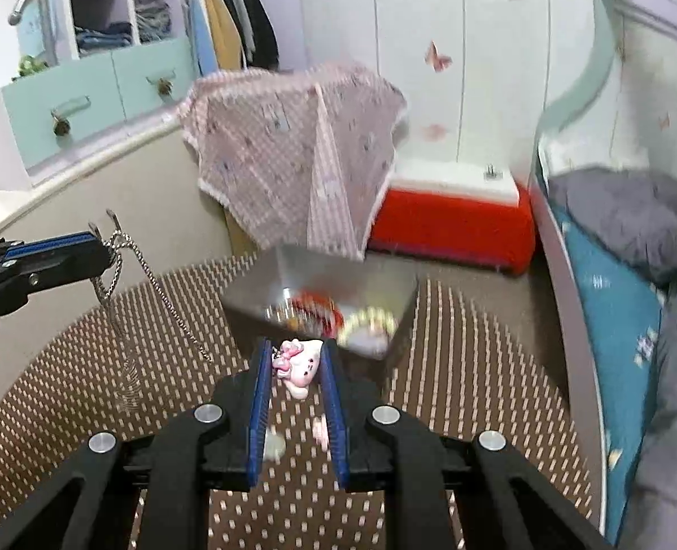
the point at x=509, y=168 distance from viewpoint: 148.4 cm
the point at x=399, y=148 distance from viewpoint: 160.6 cm
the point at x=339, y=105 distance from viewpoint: 97.6 cm
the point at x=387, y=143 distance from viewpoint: 134.4 cm
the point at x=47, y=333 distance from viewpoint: 63.2 cm
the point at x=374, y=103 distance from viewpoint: 120.1 cm
